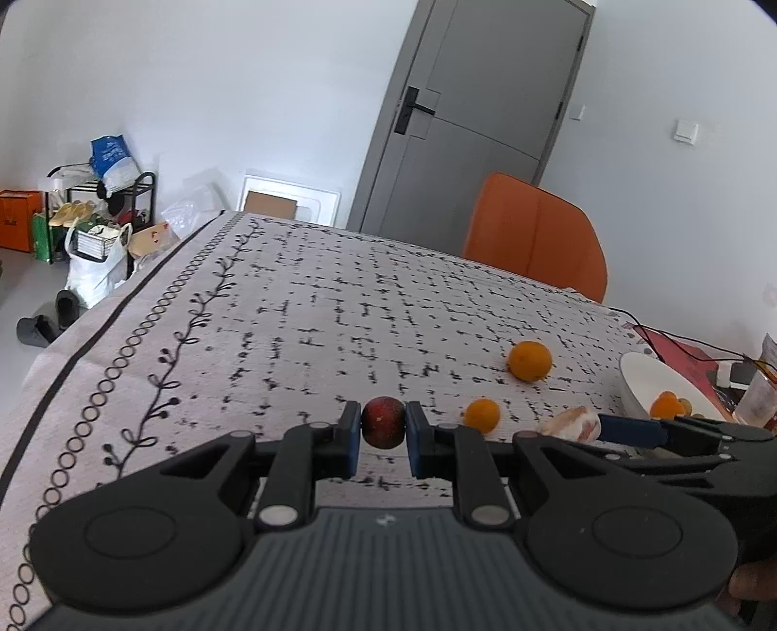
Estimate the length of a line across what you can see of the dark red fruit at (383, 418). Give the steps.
Actual size ~ 2.0 cm
Endpoints: (383, 397), (383, 449)
Size in the image = 449 - 397 = 52 px
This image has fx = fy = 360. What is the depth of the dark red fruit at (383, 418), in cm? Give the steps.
Depth = focal length * actual size / size in the image = 360 * 2.0 / 52 = 13.8 cm
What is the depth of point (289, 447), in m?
0.09
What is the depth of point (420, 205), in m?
1.67
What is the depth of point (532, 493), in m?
0.07
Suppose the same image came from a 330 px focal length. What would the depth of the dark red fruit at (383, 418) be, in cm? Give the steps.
Depth = focal length * actual size / size in the image = 330 * 2.0 / 52 = 12.7 cm
